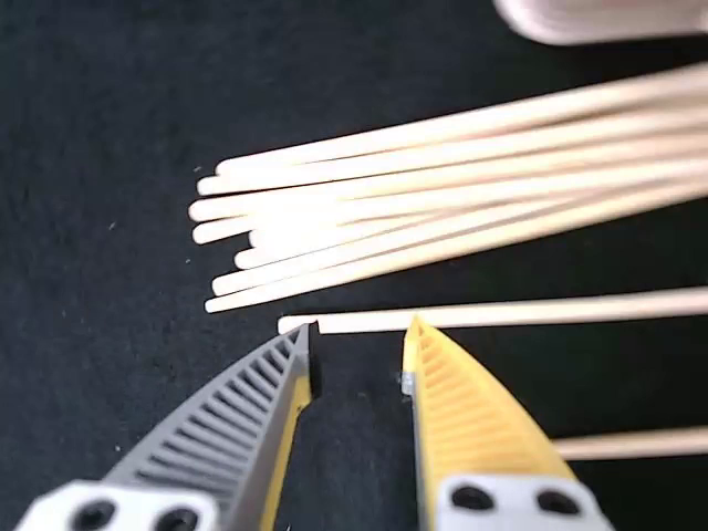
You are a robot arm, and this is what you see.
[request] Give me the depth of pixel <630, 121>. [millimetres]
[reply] 138 millimetres.
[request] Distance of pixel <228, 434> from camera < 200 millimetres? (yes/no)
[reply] Yes.
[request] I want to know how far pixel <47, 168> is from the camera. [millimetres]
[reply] 153 millimetres.
